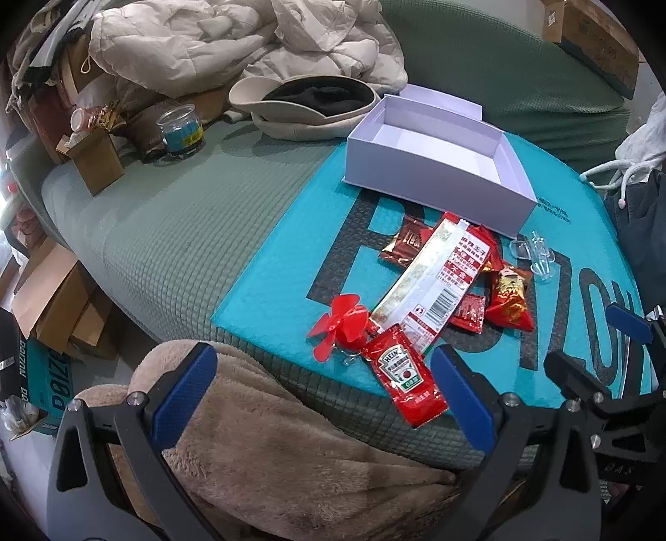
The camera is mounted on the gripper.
The image puts the red-and-gold foil snack pouch at x=510, y=300 at a depth of 6.9 inches.
Relative to the camera, the teal bubble mailer at x=283, y=266 sits at a depth of 9.0 inches.
The small red plastic fan at x=339, y=327 has a depth from the camera of 6.5 inches.
From the point at x=213, y=329 to the small red sachet at x=468, y=312 it is 8.7 inches.
The green quilted sofa seat at x=166, y=233 is at a depth of 10.3 inches.
The small red sachet at x=468, y=312 is farther from the camera than the beige fleece lap at x=270, y=441 by 2.2 inches.
The vector from the small red plastic fan at x=339, y=327 to the teal bubble mailer at x=283, y=266 has a length of 3.5 inches.
Comparing how far the point at x=394, y=367 and the dark brown sachet at x=406, y=246 are from the camera, the nearer is the point at x=394, y=367.
